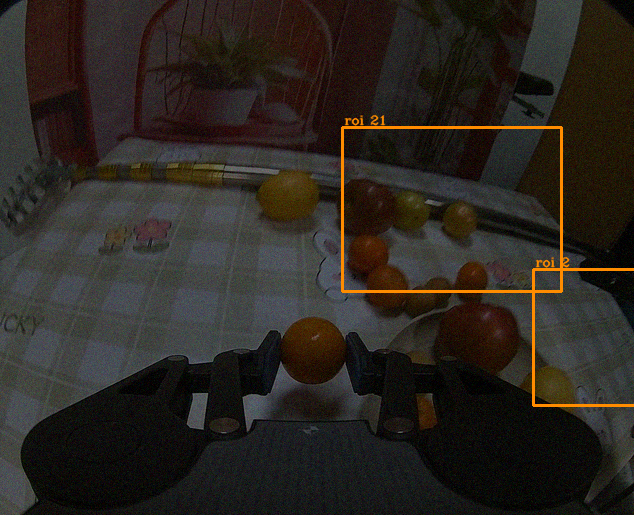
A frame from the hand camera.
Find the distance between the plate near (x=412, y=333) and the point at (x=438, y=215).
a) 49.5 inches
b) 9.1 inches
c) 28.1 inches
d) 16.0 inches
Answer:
b
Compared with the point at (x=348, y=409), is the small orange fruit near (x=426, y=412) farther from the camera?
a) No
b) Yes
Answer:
a
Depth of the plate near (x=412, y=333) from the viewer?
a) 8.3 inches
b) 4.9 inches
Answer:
a
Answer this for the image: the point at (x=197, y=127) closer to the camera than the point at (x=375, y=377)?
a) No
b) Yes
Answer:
a
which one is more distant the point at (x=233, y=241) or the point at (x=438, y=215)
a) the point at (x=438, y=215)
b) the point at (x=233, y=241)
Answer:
a
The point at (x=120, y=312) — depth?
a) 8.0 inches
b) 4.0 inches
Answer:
a
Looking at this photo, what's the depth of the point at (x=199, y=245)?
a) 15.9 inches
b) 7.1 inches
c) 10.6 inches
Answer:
c
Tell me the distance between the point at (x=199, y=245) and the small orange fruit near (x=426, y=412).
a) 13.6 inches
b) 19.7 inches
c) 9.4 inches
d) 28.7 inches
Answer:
c
